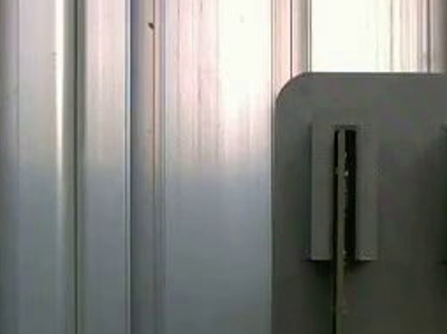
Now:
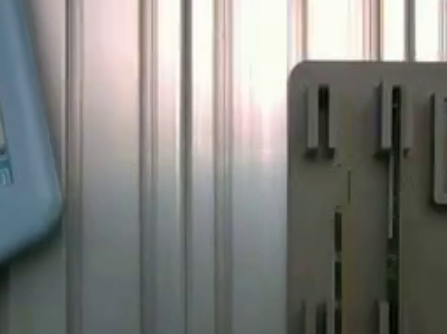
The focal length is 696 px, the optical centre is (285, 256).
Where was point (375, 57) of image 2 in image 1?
[442, 63]
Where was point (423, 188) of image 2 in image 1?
out of view
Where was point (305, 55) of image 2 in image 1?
[306, 59]
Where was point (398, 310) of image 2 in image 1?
out of view
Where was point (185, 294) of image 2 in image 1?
out of view
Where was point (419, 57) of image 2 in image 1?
out of view
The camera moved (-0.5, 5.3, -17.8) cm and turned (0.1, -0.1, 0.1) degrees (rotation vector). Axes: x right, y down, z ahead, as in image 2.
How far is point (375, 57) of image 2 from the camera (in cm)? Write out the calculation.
Same point in image 1: (442, 63)
Lens distortion: small
Without the rotation = (442, 63) rotated by (-0.1, 0.1, -0.1) degrees = (443, 64)
Parallax in x = 443 − 375 = 68 px
Pixels from centre = 443 − 285 = 158 px
Depth = (focal length × move right − pixels from centre × move ahead) ÷ parallax = (696 × (-0.5) − 158 × (-17.8)) ÷ 68 = (-348 − (-2812.4)) ÷ 68 = 2464.4 ÷ 68 = 36.2 cm
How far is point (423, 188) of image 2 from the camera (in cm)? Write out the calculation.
Same point in image 1: out of view, so can't triangulate
Estimated depth ≈ 35.7 cm
